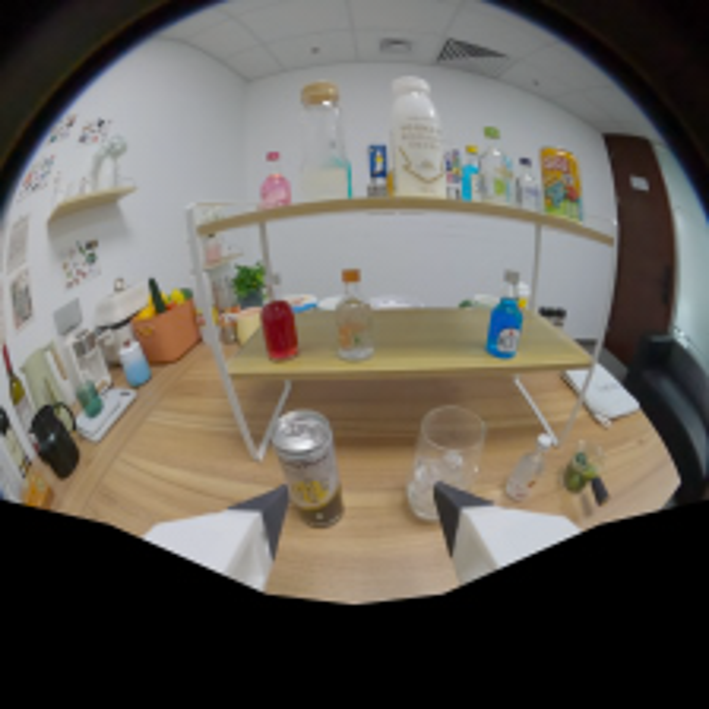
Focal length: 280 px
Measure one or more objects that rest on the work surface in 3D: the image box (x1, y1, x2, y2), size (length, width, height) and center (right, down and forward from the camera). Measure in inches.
1. silver beverage can: [272, 411, 345, 525]; [2.0, 1.9, 5.7]; [-1.6, 5.2, 10.2] in
2. clear drinking glass: [408, 405, 487, 522]; [2.8, 2.5, 5.3]; [3.7, 5.0, 10.3] in

